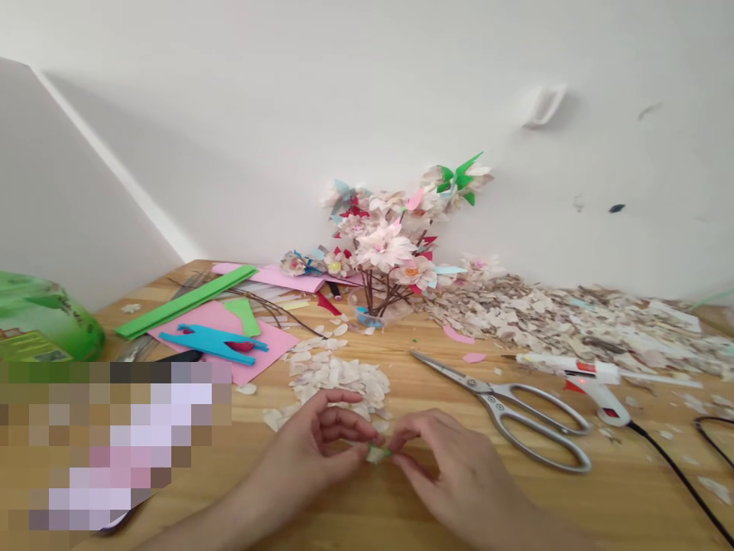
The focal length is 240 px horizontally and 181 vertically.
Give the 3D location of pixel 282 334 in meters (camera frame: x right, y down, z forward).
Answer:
(-0.135, 0.125, 0.384)

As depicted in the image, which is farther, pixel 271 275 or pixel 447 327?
pixel 271 275

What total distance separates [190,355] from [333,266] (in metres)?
0.304

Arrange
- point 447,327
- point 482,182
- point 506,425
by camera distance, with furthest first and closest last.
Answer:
point 447,327
point 482,182
point 506,425

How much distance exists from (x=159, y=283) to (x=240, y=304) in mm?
204

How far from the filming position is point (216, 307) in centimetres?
41.8

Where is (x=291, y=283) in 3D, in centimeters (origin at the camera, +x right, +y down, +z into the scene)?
(-15.5, 2.3, 49.6)

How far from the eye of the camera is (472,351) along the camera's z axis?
398mm

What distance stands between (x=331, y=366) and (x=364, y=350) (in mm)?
60

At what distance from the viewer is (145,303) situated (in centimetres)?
42.6

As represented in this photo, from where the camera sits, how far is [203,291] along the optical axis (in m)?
0.436

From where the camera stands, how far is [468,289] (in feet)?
1.853

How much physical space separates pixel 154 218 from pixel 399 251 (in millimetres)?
526

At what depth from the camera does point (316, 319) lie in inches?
16.85

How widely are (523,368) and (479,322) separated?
11.7 centimetres

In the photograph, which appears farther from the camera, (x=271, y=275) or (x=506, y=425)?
(x=271, y=275)

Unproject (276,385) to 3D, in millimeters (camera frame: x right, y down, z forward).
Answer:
(-115, 185, 305)

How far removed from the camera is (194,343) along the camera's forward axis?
338 millimetres

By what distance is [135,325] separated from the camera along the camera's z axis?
13.83 inches

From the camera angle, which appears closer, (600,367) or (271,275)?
(600,367)

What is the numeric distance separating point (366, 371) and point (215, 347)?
0.214 metres

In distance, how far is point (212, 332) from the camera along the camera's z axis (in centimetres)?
34.2

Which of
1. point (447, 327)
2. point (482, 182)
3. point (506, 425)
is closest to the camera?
point (506, 425)
